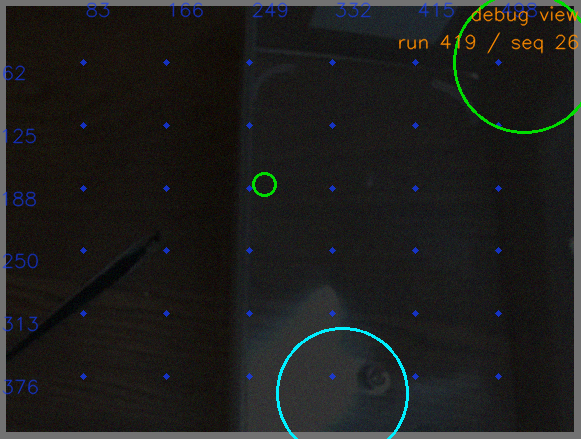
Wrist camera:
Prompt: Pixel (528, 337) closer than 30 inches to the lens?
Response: yes

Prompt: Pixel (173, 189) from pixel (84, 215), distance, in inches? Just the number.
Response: 2.1

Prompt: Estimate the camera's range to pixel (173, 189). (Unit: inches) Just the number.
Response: 16.3

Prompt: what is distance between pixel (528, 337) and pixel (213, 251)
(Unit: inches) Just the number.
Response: 7.4

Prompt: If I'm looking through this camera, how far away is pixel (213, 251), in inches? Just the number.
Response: 15.9

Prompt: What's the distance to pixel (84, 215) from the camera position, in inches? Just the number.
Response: 15.5

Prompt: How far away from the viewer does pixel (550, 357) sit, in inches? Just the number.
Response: 16.8

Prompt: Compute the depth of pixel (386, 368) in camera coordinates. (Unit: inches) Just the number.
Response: 15.8

